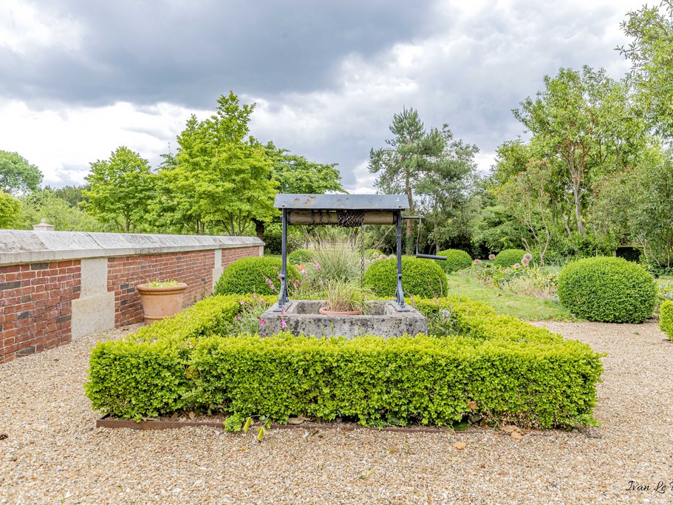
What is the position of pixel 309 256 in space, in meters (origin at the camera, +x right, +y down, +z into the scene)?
(-0.64, 0.11, 9.45)

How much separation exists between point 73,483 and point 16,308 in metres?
2.41

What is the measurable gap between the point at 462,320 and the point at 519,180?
12048 mm

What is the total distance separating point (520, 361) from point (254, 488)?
178cm

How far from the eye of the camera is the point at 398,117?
22.6 metres

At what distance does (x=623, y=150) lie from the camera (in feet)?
49.8

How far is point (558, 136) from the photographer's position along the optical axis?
15.2 metres

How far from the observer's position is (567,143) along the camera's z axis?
15129 mm

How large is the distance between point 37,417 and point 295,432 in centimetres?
179

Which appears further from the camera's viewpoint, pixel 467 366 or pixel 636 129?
pixel 636 129

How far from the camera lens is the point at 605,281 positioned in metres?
6.18

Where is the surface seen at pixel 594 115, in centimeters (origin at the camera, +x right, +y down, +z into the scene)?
(977, -518, 1469)

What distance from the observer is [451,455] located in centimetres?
227

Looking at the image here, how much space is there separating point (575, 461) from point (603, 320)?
4983mm

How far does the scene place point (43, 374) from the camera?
342 centimetres

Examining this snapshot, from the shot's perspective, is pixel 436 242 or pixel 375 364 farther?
pixel 436 242

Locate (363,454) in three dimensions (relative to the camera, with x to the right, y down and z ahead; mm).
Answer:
(160, 1170, 2268)

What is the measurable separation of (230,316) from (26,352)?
1.89 meters

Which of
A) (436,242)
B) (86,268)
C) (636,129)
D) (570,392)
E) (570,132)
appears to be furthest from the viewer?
(436,242)

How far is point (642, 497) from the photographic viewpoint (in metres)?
1.91

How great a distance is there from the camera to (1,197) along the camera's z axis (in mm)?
22432

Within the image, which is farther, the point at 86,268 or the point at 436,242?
the point at 436,242

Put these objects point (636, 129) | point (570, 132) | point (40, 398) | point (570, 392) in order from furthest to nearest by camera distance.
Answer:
1. point (570, 132)
2. point (636, 129)
3. point (40, 398)
4. point (570, 392)
